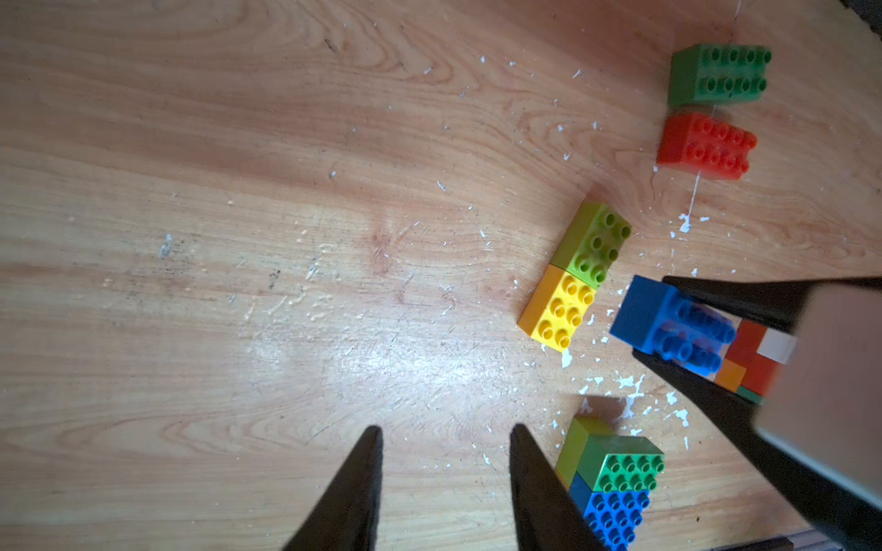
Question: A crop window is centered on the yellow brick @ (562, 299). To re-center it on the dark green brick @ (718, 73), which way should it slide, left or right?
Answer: Right.

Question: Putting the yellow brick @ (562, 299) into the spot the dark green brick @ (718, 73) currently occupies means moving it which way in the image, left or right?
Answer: Right.

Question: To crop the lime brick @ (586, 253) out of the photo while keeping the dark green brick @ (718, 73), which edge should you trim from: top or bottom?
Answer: Bottom.

